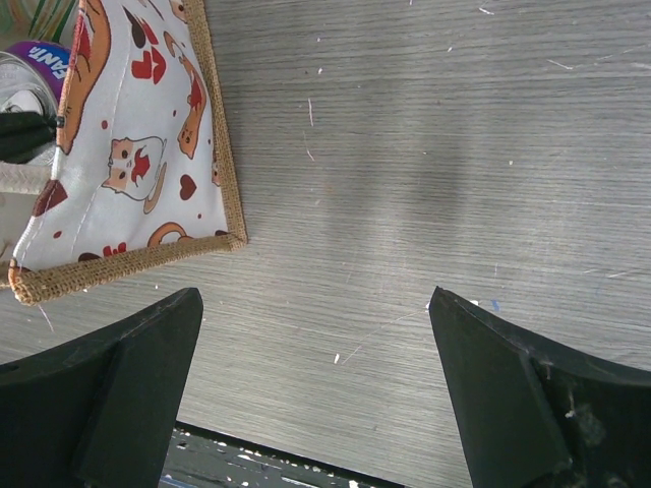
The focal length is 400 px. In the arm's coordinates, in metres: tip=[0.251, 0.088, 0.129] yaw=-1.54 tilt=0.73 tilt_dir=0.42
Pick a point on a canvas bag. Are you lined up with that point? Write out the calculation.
Canvas bag: at (138, 195)
Going straight down, the gripper lands at: (375, 239)
Error right in the image ~ -0.101 m
Error up in the image ~ 0.033 m
Image right, in the arm's axes = (cos(yaw), sin(yaw)) = (cos(-1.54), sin(-1.54)) = (0.031, -1.000)
Image up, in the arm's axes = (-sin(yaw), cos(yaw)) = (1.000, 0.031)
Move = error right * image right + error up * image up = -0.101 * (0.031, -1.000) + 0.033 * (1.000, 0.031) = (0.030, 0.102) m
Goal = tip + move = (0.251, 0.088) + (0.030, 0.102) = (0.281, 0.190) m
Distance to move = sqrt(0.030**2 + 0.102**2) = 0.106 m
Lined up (within 0.02 m)? 0.106 >= 0.02, so no
